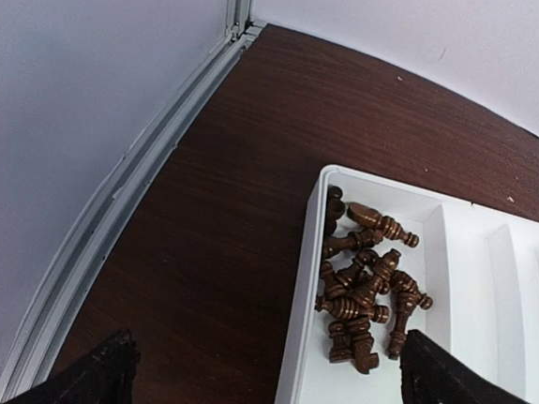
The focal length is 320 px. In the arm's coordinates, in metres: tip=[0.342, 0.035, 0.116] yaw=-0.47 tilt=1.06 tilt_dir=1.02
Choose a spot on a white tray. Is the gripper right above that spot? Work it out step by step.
White tray: pixel (473, 261)
Going straight down, the gripper lands at: (246, 367)
Error right in the picture ≈ 0.202 m
Error up in the picture ≈ 0.076 m
Picture right, in the arm's axes = (cos(yaw), sin(yaw)) = (cos(-0.47), sin(-0.47)) = (0.892, -0.453)
Picture up, in the arm's axes = (-sin(yaw), cos(yaw)) = (0.453, 0.892)
Move = error right · picture right + error up · picture up = 0.202 · (0.892, -0.453) + 0.076 · (0.453, 0.892) = (0.215, -0.024) m
New position = tip + move = (0.342, 0.035) + (0.215, -0.024) = (0.557, 0.011) m
Length of the move = √(0.215² + (-0.024)²) = 0.216 m
Lined up (within 0.02 m)? 0.216 ≥ 0.02, so no
